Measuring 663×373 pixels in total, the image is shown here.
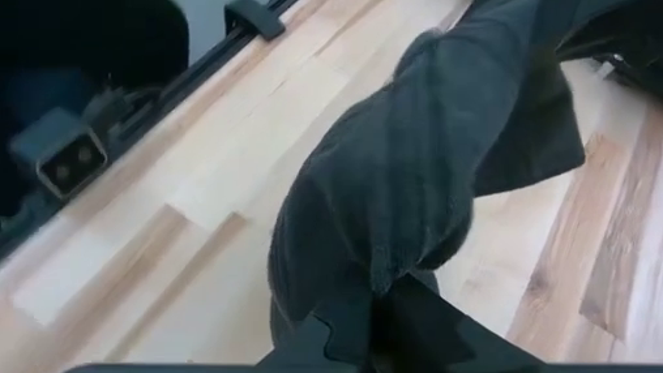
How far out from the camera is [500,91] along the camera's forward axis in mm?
113

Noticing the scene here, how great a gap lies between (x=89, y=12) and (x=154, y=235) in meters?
0.645

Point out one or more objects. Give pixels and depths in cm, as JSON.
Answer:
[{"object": "crown cloth", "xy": [422, 189], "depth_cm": 9.7}]

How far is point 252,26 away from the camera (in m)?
0.407

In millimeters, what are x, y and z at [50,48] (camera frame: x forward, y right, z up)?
(735, -486, 238)

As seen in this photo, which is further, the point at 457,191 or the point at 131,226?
the point at 131,226

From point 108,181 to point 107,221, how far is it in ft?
0.106

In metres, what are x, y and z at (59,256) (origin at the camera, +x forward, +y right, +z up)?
(0.288, -0.188, -0.048)

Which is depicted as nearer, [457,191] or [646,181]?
[457,191]

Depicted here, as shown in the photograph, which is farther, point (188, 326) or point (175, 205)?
point (175, 205)

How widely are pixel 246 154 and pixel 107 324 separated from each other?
0.158 m

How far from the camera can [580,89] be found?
44.3 centimetres

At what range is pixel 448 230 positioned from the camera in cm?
9.5

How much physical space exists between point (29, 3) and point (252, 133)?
23.87 inches

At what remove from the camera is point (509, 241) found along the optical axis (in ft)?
1.134

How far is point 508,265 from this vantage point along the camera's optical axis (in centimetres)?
33.5

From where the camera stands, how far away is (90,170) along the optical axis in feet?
0.993

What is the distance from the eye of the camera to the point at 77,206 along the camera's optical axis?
0.306m
